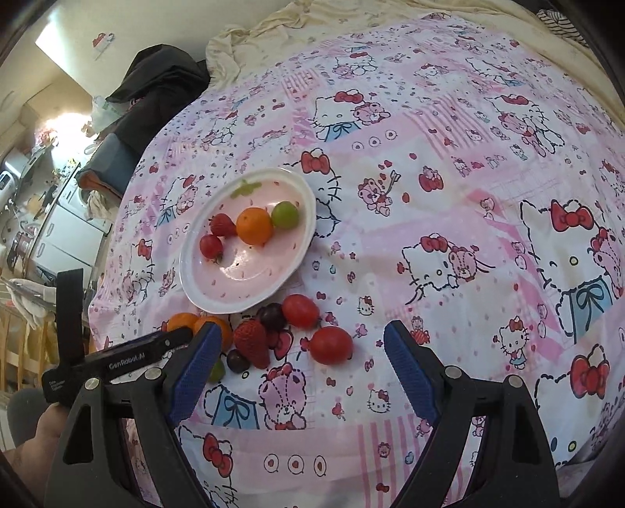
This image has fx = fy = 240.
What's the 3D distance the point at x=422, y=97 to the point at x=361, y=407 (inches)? 14.6in
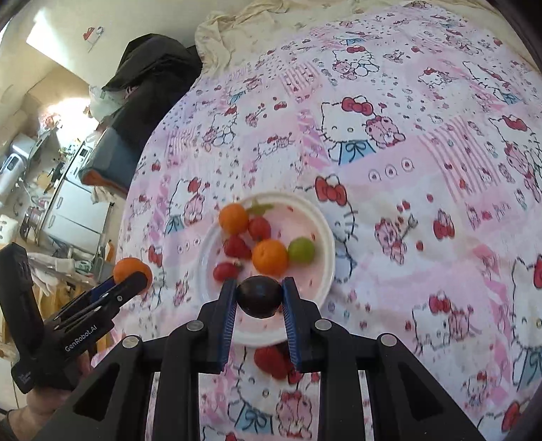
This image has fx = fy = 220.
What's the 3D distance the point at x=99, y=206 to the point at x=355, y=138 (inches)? 112.8in
